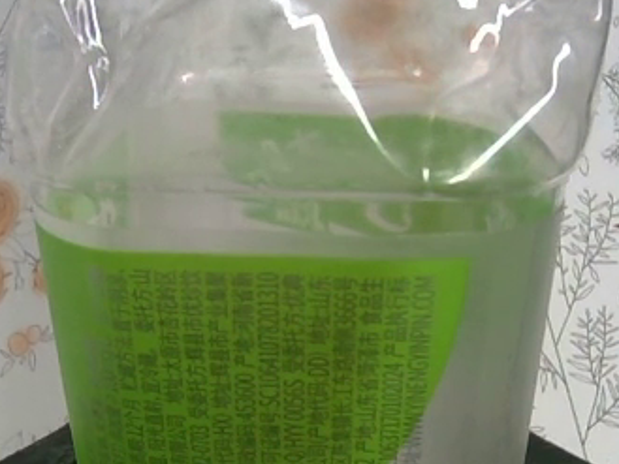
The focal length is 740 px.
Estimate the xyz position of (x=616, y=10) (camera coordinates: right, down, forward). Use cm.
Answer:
(14.8, -10.7, 36.9)

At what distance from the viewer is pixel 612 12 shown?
0.363 m

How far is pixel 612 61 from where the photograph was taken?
0.361 metres

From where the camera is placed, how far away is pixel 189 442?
6.9cm

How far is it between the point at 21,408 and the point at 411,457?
343 mm

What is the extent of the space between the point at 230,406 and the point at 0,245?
369 mm

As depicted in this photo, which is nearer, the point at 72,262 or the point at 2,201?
the point at 72,262

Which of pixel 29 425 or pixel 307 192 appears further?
pixel 29 425

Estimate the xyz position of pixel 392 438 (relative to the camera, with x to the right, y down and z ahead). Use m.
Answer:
(0.008, 0.019, 0.066)

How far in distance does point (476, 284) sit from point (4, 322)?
368 millimetres

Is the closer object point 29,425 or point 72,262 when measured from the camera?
point 72,262

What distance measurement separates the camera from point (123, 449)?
0.071 m

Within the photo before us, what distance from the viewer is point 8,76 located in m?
0.434

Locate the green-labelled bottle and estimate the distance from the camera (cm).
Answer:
(300,408), 6.5 cm

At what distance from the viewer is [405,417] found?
2.57 inches

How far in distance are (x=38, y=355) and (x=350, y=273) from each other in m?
0.348

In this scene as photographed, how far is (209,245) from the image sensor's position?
6.2 centimetres

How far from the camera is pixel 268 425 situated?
67 millimetres
